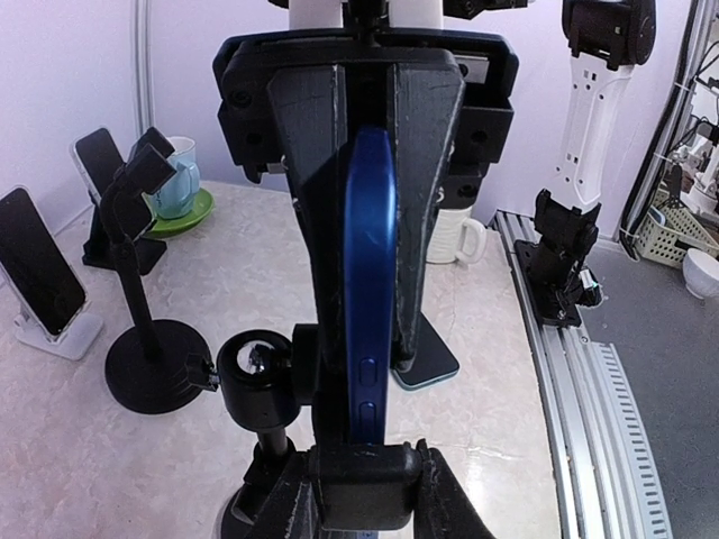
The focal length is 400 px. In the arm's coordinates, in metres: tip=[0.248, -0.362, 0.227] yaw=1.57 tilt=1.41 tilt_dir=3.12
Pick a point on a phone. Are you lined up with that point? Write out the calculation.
Phone: at (51, 292)
Going straight down, the gripper lands at: (365, 466)
Error right in the picture ≈ -0.300 m
Error up in the picture ≈ 0.201 m
Picture right, in the arm's axes = (cos(yaw), sin(yaw)) = (cos(1.57), sin(1.57)) = (0.001, 1.000)
Picture up, in the arm's axes = (-sin(yaw), cos(yaw)) = (-1.000, 0.001)
Move = error right × picture right + error up × picture up = -0.300 × (0.001, 1.000) + 0.201 × (-1.000, 0.001) = (-0.201, -0.300) m
New position = tip + move = (0.248, -0.362) + (-0.201, -0.300) = (0.047, -0.662) m
Length of the move = √((-0.201)² + (-0.300)²) = 0.361 m
Lined up (within 0.02 m)? 0.361 ≥ 0.02, so no
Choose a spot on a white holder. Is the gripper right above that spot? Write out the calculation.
White holder: at (81, 334)
Going straight down, the gripper lands at: (365, 466)
Error right in the picture ≈ -0.289 m
Error up in the picture ≈ 0.208 m
Picture right, in the arm's axes = (cos(yaw), sin(yaw)) = (cos(1.57), sin(1.57)) = (0.001, 1.000)
Picture up, in the arm's axes = (-sin(yaw), cos(yaw)) = (-1.000, 0.001)
Move = error right × picture right + error up × picture up = -0.289 × (0.001, 1.000) + 0.208 × (-1.000, 0.001) = (-0.208, -0.289) m
New position = tip + move = (0.248, -0.362) + (-0.208, -0.289) = (0.040, -0.651) m
Length of the move = √((-0.208)² + (-0.289)²) = 0.356 m
Lined up (within 0.02 m)? 0.356 ≥ 0.02, so no
